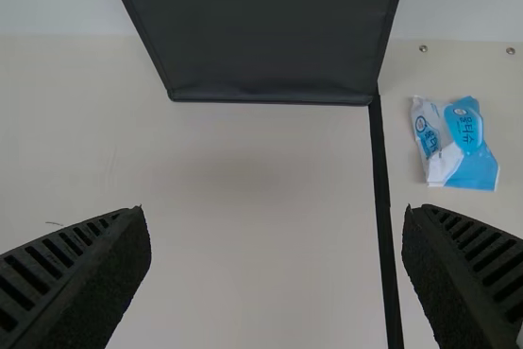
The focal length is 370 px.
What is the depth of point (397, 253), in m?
0.45
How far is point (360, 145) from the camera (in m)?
0.51
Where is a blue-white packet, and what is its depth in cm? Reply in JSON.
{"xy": [458, 159], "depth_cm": 45.1}
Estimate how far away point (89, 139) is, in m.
0.51
